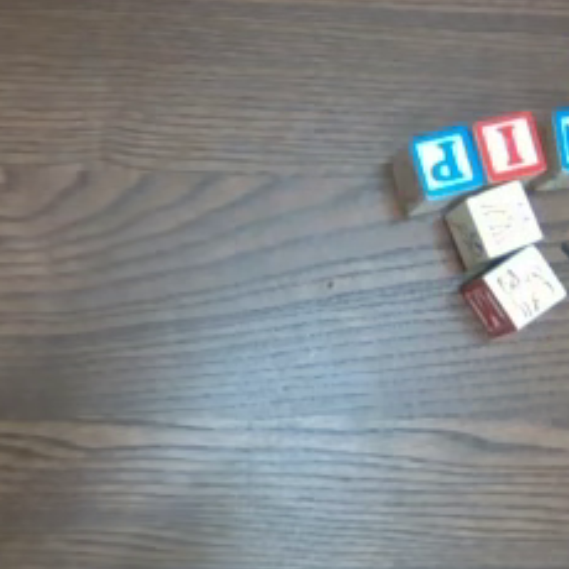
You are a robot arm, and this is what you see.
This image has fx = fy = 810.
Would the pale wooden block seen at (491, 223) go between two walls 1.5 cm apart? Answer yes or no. no
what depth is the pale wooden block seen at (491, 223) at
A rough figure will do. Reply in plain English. That's 38 cm.
